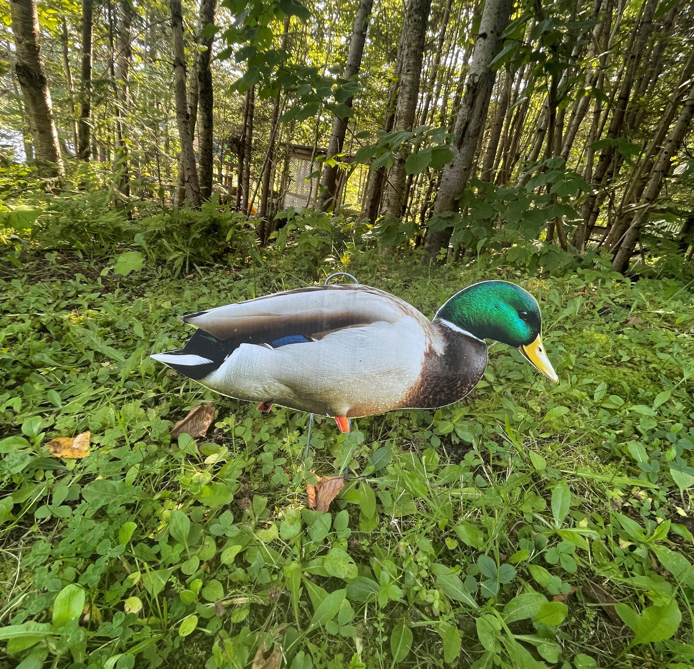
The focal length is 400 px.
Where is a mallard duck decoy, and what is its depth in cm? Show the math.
Position in the image: (357, 347)
Endpoints: (151, 356), (540, 336)
Size in pixels = √((540 − 151)² + (356 − 336)²) = 390 px
True size ≈ 54.0 cm
Depth = focal length × true size ÷ size in pixels = 400 × 54.0 ÷ 390 = 55.4 cm
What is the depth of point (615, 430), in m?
0.60
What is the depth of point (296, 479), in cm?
52.4
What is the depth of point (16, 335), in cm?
71.7
